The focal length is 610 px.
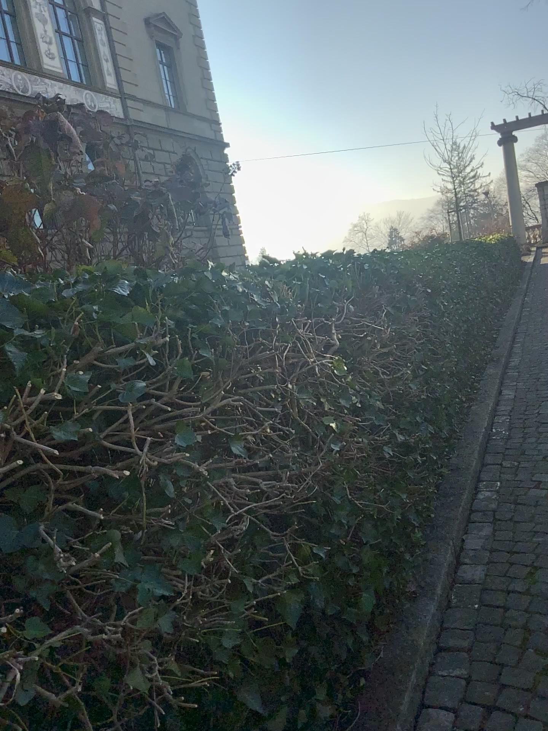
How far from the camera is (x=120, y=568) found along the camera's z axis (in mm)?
1171

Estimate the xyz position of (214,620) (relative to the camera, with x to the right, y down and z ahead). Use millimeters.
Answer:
(-125, 561, 1297)

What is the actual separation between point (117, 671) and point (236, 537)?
1.60 ft

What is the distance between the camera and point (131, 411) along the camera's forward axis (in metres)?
1.39

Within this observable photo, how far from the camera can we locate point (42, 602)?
1004 millimetres

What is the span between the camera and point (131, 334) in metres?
1.43

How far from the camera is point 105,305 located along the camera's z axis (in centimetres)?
142

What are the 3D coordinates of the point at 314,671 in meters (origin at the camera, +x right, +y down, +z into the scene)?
(0.11, 0.86, 1.67)

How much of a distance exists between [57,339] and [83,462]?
0.87 feet

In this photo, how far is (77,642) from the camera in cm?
104

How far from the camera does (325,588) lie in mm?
1731

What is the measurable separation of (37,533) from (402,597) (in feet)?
5.72

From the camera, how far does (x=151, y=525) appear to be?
126 centimetres

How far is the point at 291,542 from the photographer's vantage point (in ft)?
5.59

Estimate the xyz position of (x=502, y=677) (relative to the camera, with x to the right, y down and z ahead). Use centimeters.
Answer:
(79, 109, 208)

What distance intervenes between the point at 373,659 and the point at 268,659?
2.69 ft
